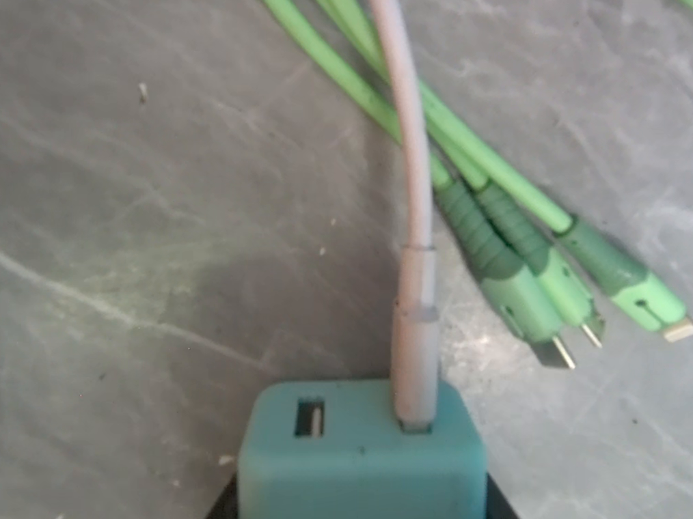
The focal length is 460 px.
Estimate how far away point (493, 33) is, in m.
0.08
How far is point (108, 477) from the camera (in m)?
0.10
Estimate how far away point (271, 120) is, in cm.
8.3
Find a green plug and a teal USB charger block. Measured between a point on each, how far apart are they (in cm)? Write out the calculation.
Green plug: at (509, 284), depth ~ 8.4 cm
Teal USB charger block: at (359, 497), depth ~ 7.0 cm
Gap in the image plane ~ 4.0 cm
Depth gap = 8.4 - 7.0 = 1.4 cm
Distance = sqrt(gap in the image plane**2 + depth gap**2) = sqrt(4.0**2 + 1.4**2) = 4.2 cm
